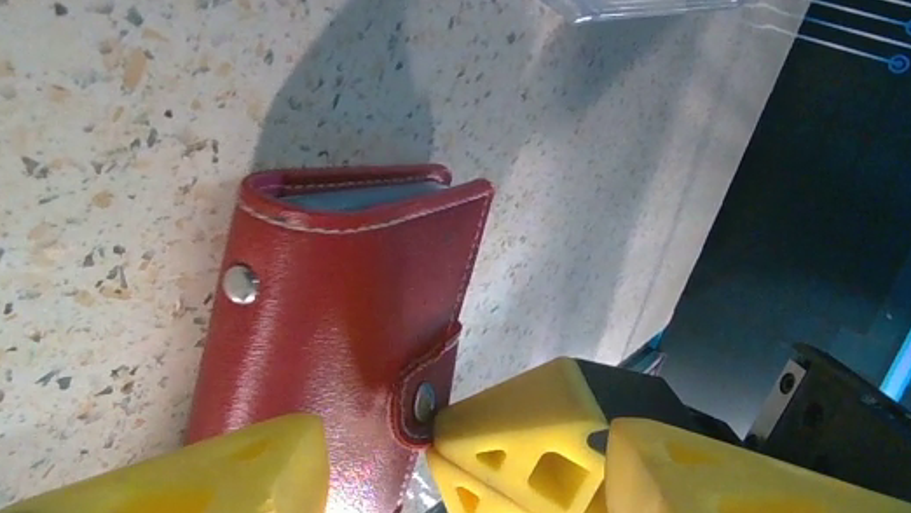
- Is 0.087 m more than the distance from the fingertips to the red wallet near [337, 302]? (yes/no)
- Yes.
